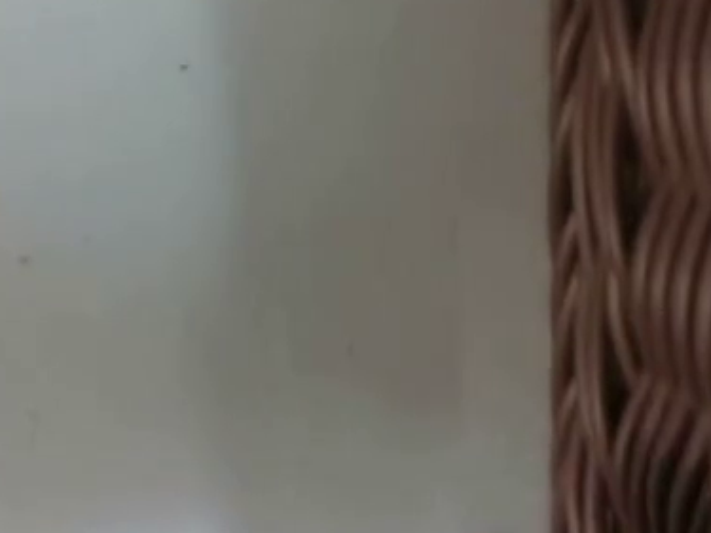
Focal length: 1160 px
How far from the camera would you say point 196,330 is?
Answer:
That's 14.2 cm.
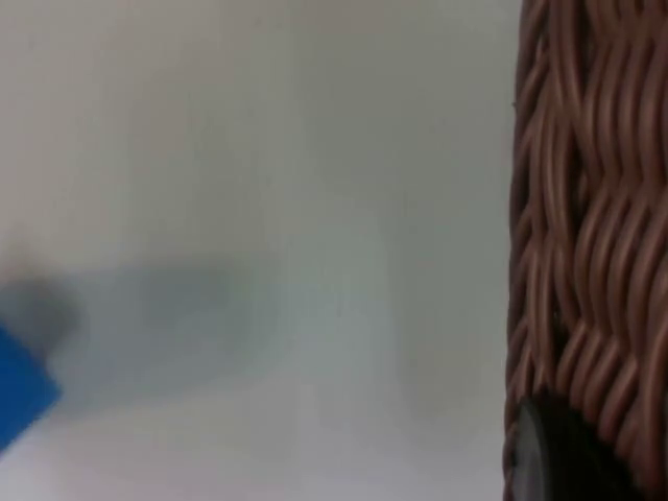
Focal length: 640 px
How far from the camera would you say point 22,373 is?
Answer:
That's 15.4 cm.
